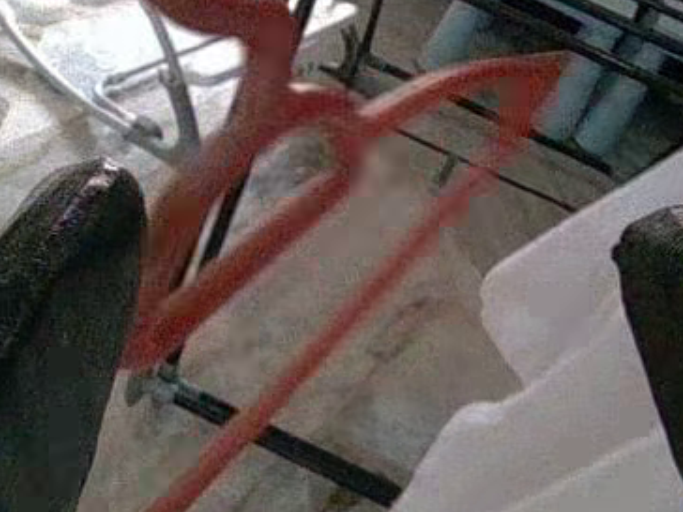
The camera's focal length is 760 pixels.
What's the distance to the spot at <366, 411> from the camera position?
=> I'd estimate 0.961 m.
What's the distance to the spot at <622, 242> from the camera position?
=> I'd estimate 0.106 m.
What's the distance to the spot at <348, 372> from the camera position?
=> I'd estimate 0.987 m.
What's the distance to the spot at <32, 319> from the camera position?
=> I'd estimate 0.066 m.
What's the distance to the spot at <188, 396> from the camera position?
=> I'd estimate 0.854 m.
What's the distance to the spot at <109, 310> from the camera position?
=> I'd estimate 0.089 m.
